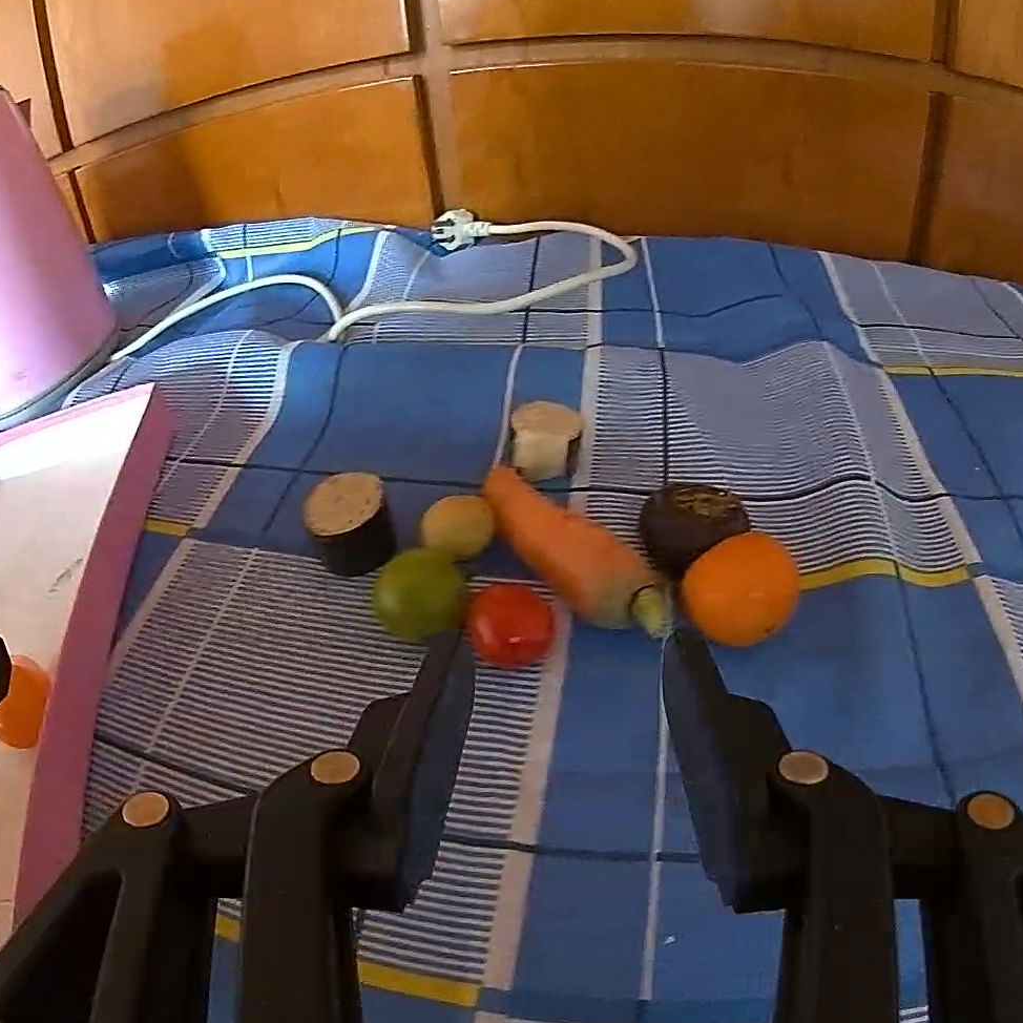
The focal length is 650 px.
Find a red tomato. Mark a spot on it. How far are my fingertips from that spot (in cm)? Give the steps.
Where the fingertips would meet: pixel (571, 650), depth ≈ 12.9 cm
Red tomato: pixel (507, 622), depth ≈ 20.8 cm
Ahead = object depth − fingertip depth = 20.8 − 12.9 = 7.9 cm
Right of the fingertips ≈ -2.0 cm
Down from the fingertips ≈ 1.3 cm
Total distance = √(ahead² + right² + down²) = √(7.9² + (-2.0)² + 1.3²) = 8.3 cm
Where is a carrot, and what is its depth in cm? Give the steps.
Position in the image: (601, 580)
Edges: (550, 585), (601, 525)
Span in the image = √((601 − 550)² + (585 − 525)²) = 79 px
Physical span ≈ 2.8 cm
Distance = focal length × physical span ÷ span in the image = 650 × 2.8 ÷ 79 = 23.0 cm
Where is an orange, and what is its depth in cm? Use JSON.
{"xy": [740, 589], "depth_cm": 20.2}
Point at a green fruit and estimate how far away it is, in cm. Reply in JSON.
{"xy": [420, 593], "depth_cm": 21.2}
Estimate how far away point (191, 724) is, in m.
0.190
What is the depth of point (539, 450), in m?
0.278
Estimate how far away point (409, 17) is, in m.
0.380
